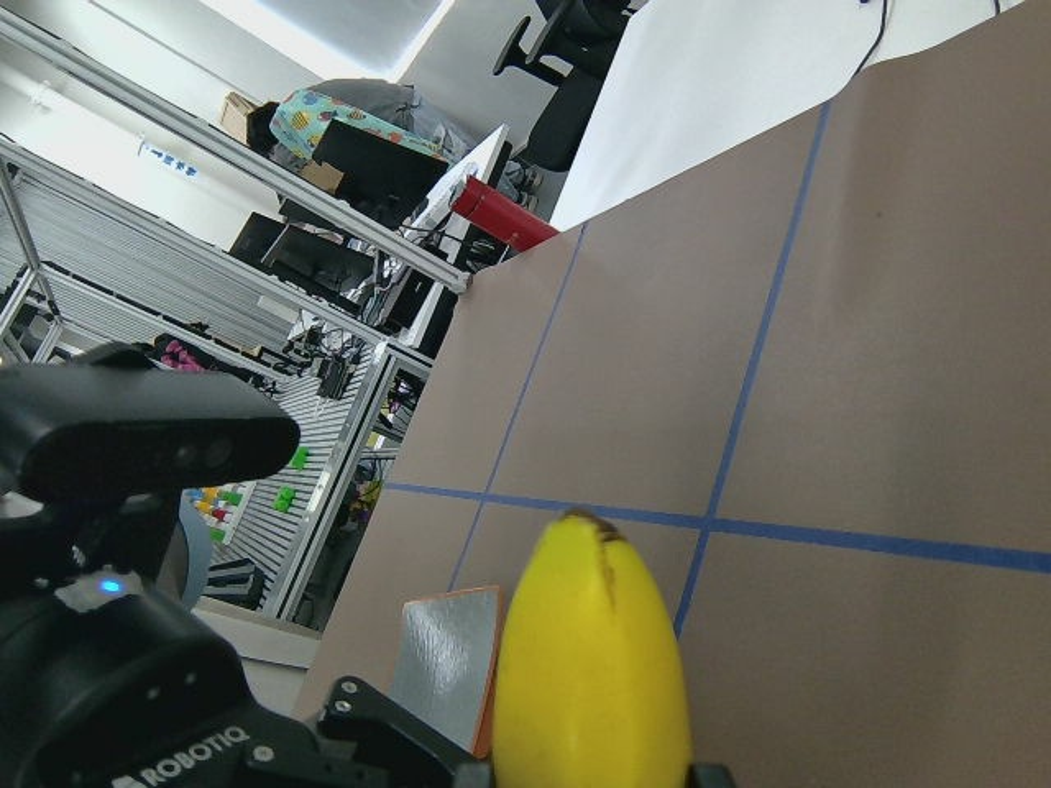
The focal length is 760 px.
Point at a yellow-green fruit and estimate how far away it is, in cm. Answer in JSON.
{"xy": [588, 714], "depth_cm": 13.7}
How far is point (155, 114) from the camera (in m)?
1.145
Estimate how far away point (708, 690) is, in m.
0.509
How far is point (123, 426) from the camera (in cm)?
17.8
